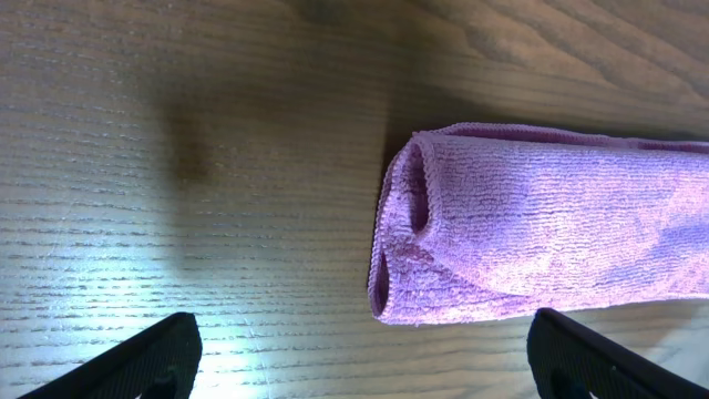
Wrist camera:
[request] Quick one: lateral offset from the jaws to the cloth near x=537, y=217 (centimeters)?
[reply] right by 7.5 cm
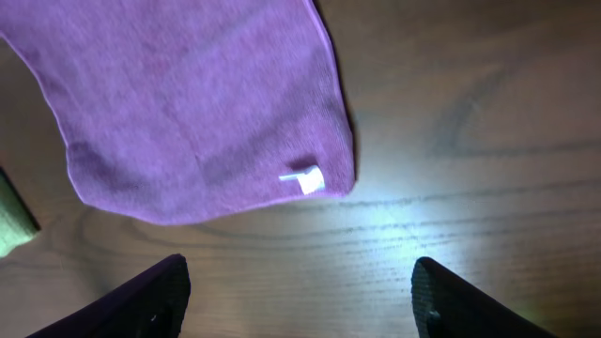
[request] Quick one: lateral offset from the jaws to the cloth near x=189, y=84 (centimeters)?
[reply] left by 8.6 cm
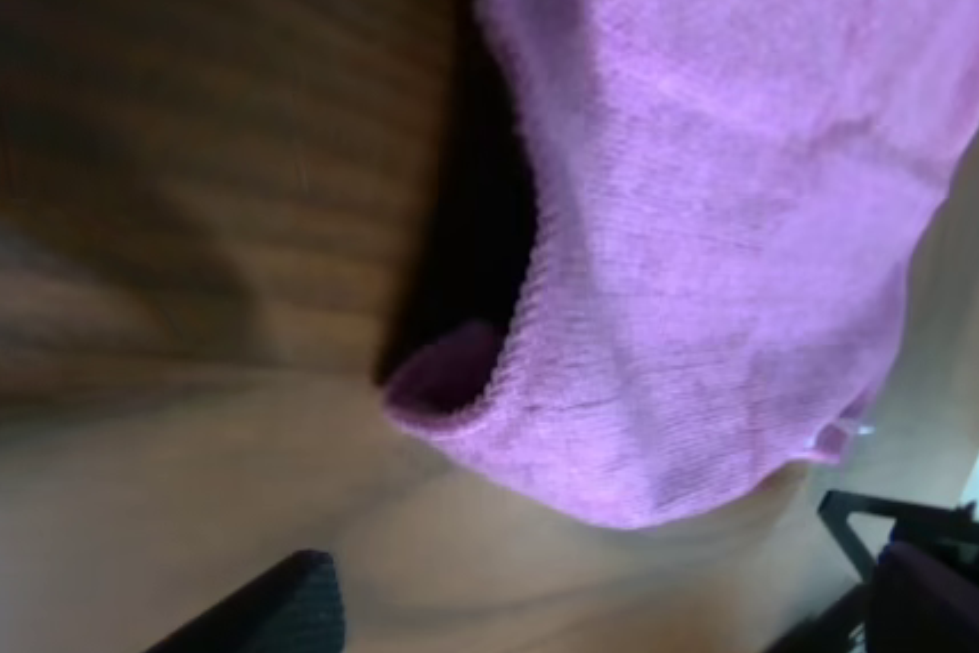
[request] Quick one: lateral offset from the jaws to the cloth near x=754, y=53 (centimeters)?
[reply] right by 4.1 cm
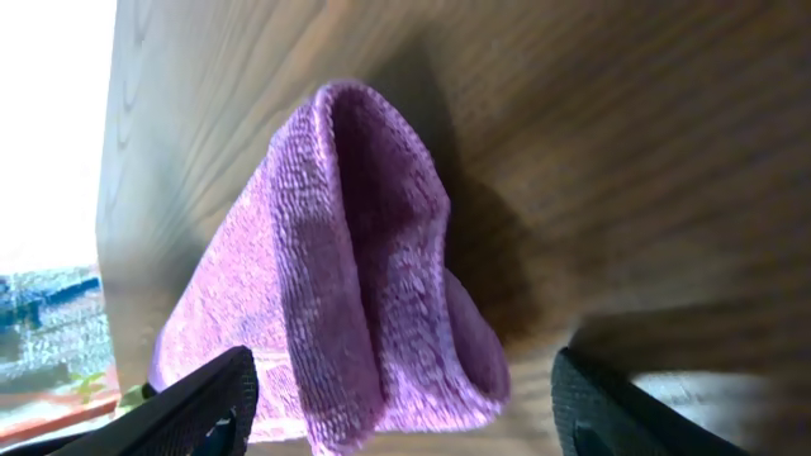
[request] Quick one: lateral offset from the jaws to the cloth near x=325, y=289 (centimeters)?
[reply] left by 1.8 cm
